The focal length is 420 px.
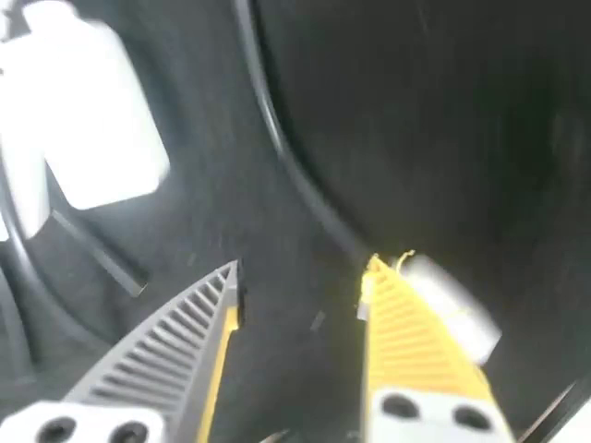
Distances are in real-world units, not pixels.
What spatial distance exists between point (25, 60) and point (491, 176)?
0.516ft

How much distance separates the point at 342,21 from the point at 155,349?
108 mm

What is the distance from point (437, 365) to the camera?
8.7cm

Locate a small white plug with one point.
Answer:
(451,308)

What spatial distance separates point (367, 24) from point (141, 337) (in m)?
0.111

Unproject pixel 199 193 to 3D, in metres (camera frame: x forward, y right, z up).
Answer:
(0.157, -0.032, 0.009)

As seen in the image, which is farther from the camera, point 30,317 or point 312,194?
point 30,317

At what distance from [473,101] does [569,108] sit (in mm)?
34

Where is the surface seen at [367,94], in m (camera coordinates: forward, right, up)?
(0.142, 0.028, 0.041)

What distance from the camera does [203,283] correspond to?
4.55 inches

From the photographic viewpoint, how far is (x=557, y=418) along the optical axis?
0.218 m

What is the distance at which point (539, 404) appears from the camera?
21.2 cm

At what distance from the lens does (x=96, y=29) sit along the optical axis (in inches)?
4.92

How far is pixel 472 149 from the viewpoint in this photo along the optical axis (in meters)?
0.151

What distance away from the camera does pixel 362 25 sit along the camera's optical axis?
132 mm

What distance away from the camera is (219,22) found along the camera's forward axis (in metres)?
0.131

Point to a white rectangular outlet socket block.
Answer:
(102, 120)

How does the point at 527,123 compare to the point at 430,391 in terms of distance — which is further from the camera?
the point at 527,123

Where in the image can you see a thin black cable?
(282, 157)

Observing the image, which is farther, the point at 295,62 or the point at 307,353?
the point at 307,353
